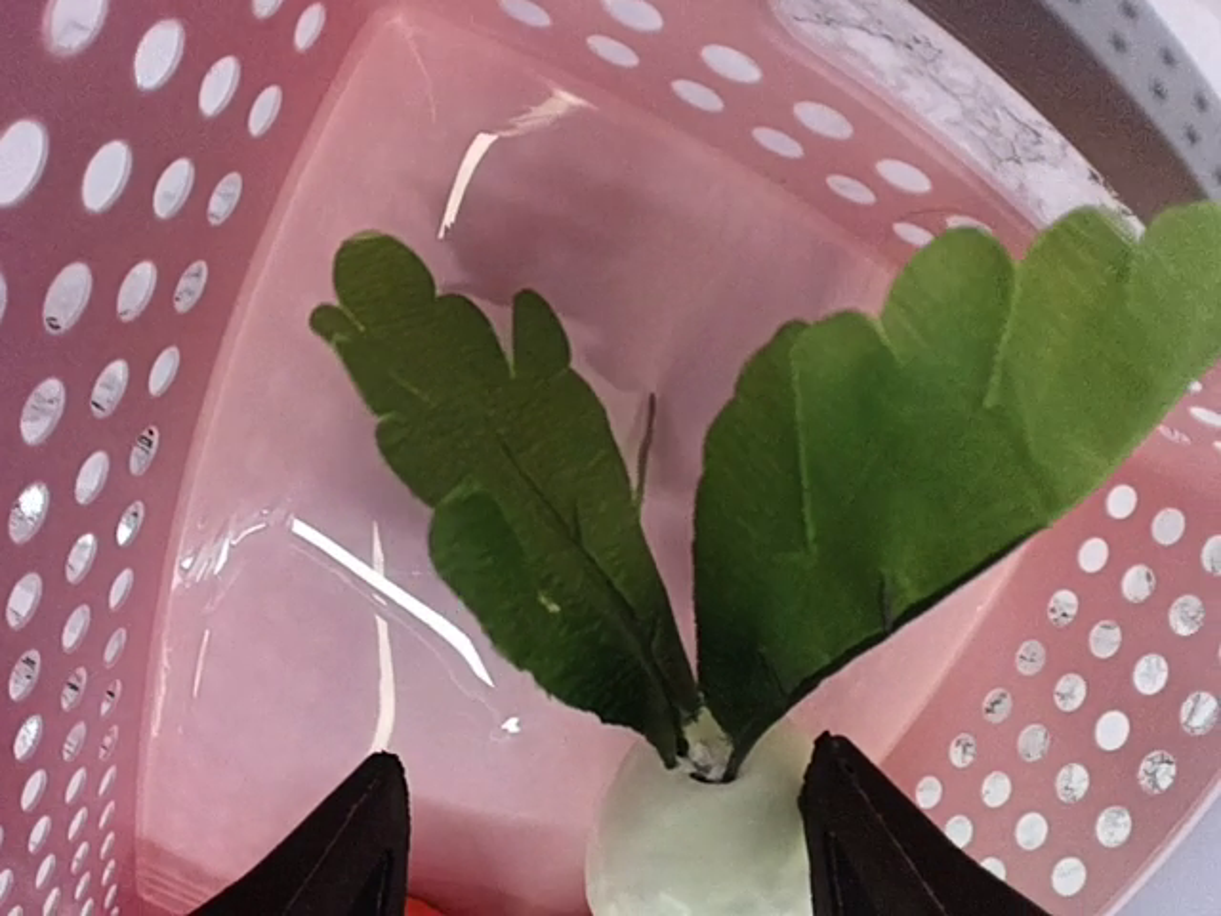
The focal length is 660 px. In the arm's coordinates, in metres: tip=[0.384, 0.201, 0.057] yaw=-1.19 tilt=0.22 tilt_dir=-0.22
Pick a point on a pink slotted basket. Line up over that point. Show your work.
Pink slotted basket: pixel (706, 172)
Where the gripper would land: (572, 640)
Offset right in the image ≈ 0.025 m
Offset up in the image ≈ 0.093 m
Image right, in the arm's axes = (cos(yaw), sin(yaw)) = (cos(-1.19), sin(-1.19)) = (0.372, -0.928)
Image up, in the arm's axes = (-sin(yaw), cos(yaw)) = (0.928, 0.372)
Move = offset right × image right + offset up × image up = 0.025 × (0.372, -0.928) + 0.093 × (0.928, 0.372) = (0.096, 0.011) m
Goal = tip + move = (0.384, 0.201) + (0.096, 0.011) = (0.480, 0.212) m
Length of the move = √(0.096² + 0.011²) = 0.097 m
Lined up already (within 0.02 m)? 0.097 ≥ 0.02, so no
